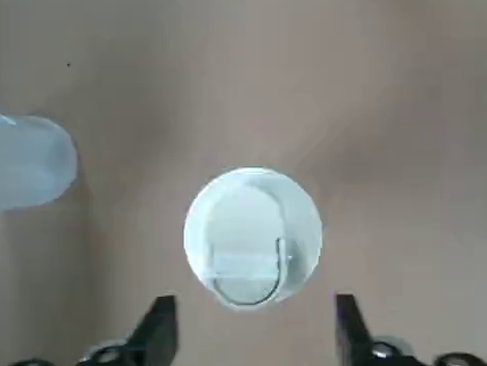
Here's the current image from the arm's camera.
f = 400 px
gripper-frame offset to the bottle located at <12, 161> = Left: 20 cm / up: 4 cm / forward: 16 cm
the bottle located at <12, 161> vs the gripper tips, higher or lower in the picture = Higher
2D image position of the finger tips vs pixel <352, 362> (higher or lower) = Higher
